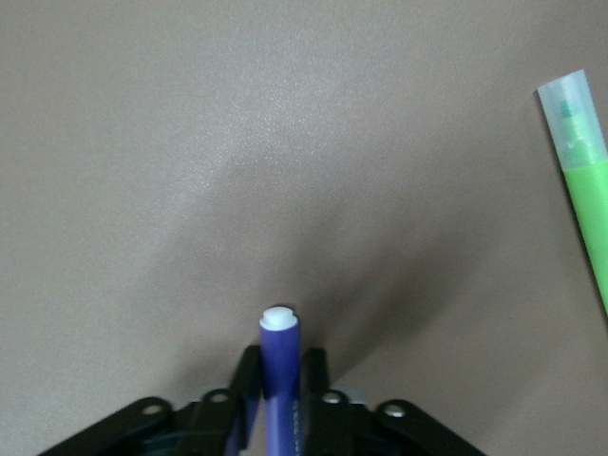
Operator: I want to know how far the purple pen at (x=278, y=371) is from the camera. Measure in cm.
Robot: 14.4 cm.
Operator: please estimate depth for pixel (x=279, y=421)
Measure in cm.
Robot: 14.7 cm.
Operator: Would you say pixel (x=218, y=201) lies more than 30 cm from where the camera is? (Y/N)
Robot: N.
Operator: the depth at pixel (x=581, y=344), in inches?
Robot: 6.2 in.
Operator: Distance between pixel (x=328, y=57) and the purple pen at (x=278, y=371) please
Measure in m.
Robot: 0.125 m.
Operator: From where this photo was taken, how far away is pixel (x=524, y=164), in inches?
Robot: 5.9 in.
